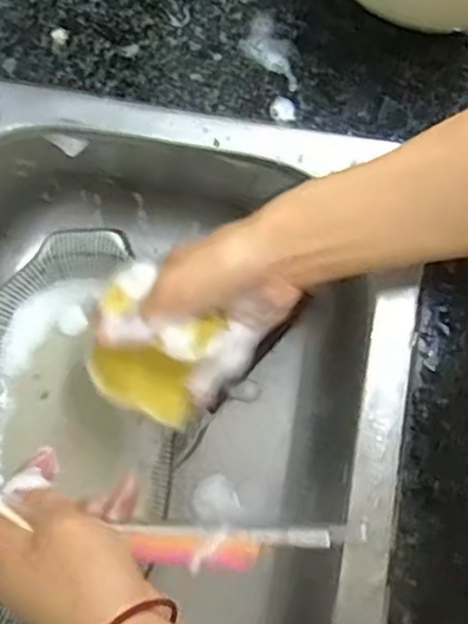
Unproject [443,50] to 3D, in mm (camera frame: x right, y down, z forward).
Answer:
(154, -191, 491)

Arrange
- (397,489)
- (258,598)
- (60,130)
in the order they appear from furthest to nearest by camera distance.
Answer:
(258,598) > (60,130) > (397,489)

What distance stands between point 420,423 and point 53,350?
30.8 cm

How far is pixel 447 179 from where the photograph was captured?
0.357 meters

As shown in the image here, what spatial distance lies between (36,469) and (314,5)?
1.190ft

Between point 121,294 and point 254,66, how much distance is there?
19.8cm

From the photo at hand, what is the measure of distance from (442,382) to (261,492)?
0.715 ft

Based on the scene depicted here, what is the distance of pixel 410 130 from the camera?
0.485 meters

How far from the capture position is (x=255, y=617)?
60.1 centimetres

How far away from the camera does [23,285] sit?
620 mm

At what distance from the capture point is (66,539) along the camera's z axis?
0.386 meters

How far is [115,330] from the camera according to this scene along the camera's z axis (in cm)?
41.6

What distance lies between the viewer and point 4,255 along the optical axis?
2.095 feet

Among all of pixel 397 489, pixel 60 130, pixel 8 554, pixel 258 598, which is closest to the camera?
pixel 8 554

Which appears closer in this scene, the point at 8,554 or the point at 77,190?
the point at 8,554

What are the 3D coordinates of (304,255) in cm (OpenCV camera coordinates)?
(3.8, -3.2, 39.0)

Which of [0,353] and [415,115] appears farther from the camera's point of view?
[0,353]

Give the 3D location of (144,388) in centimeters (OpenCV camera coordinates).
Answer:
(-5.4, 4.3, 46.4)

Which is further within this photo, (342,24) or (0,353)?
(0,353)

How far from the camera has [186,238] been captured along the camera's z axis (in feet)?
2.115

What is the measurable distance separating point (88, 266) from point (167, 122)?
0.165 metres

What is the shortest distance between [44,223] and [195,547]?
0.320 m

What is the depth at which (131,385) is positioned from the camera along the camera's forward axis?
464mm
